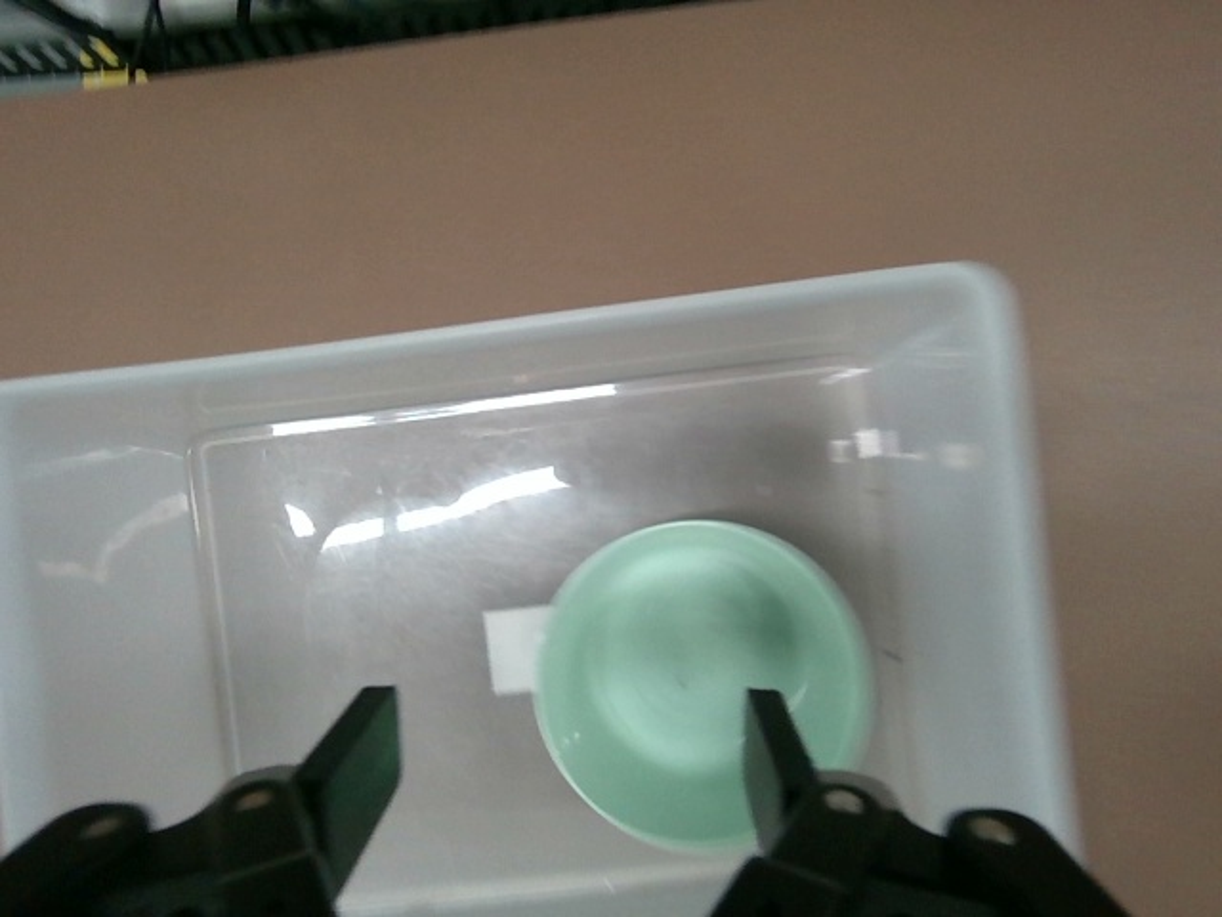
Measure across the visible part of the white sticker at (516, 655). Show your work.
True size ≈ 3.7 cm
Endpoints: (516, 608), (516, 694)
Size in the image = 694 - 608 = 86 px
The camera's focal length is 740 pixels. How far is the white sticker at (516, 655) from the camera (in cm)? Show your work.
Depth = focal length * true size / size in the image = 740 * 3.7 / 86 = 31.8 cm
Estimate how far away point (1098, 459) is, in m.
0.31
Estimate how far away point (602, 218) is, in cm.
31.9
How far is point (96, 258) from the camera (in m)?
0.33
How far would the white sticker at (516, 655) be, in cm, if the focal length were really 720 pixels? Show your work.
Depth = focal length * true size / size in the image = 720 * 3.7 / 86 = 31.0 cm
